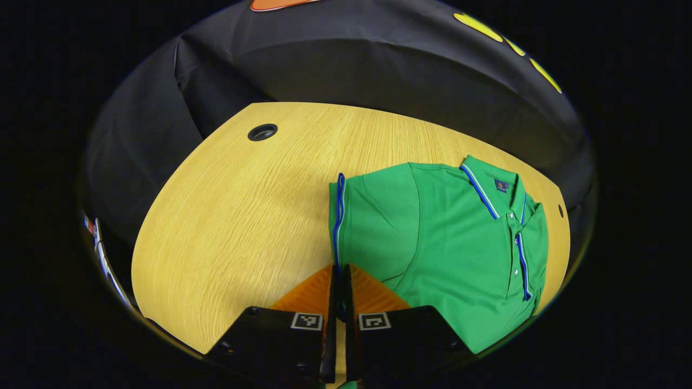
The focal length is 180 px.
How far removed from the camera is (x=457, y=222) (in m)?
0.17

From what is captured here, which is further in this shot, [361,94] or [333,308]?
[361,94]

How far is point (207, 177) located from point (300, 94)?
27.5cm

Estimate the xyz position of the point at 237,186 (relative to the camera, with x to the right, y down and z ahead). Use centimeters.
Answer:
(-13.7, -1.8, 19.1)

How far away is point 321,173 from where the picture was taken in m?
0.21

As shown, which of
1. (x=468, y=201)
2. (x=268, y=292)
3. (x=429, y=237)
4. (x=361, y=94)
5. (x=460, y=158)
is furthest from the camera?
(x=361, y=94)

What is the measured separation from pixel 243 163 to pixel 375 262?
224mm

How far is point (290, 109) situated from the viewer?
310 millimetres

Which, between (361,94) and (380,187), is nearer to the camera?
(380,187)

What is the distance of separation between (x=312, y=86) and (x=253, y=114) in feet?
0.48

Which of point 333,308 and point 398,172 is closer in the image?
point 333,308

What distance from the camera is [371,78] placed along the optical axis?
0.25 metres

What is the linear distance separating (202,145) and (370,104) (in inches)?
14.07

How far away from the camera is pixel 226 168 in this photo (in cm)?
20.8

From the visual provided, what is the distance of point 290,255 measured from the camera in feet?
0.48

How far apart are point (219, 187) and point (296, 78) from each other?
289 millimetres

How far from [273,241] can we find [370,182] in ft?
0.42

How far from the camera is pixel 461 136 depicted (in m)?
0.28

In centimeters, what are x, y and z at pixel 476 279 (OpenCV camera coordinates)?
(14.2, 9.9, 12.4)

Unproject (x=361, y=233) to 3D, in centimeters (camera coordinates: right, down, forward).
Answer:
(1.7, 3.9, 16.2)

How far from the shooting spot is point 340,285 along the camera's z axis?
0.401ft

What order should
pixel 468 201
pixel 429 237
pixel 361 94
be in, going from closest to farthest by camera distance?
pixel 429 237
pixel 468 201
pixel 361 94

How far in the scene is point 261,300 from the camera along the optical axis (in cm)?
11.7
